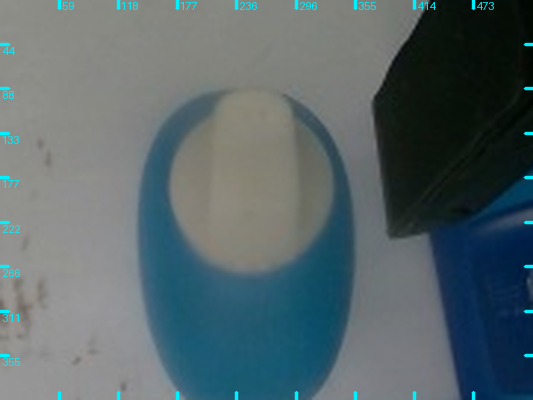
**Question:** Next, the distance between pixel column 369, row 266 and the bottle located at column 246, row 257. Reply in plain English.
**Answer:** Around 20.0 cm, point to point.

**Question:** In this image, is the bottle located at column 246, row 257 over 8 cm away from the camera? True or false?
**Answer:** True.

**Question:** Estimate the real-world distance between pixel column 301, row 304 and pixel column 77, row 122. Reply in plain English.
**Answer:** 22.2 cm

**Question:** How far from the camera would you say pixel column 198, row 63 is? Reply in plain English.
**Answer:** 34.3 cm, roughly.

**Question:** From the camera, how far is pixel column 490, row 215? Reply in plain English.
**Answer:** Maybe 25.4 cm.

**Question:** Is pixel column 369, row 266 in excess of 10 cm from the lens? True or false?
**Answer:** True.

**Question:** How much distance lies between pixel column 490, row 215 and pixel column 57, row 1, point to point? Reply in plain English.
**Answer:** Best guess: 24.7 cm.

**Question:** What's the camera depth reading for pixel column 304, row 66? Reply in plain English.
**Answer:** Pixel column 304, row 66 sits about 34.7 cm away.

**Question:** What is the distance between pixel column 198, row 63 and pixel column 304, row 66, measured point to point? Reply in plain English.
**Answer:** Somewhere around 5.5 cm.

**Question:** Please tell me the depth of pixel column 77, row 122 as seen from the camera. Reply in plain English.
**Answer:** It's 32.9 cm away.

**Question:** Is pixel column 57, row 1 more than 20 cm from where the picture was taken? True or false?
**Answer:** True.

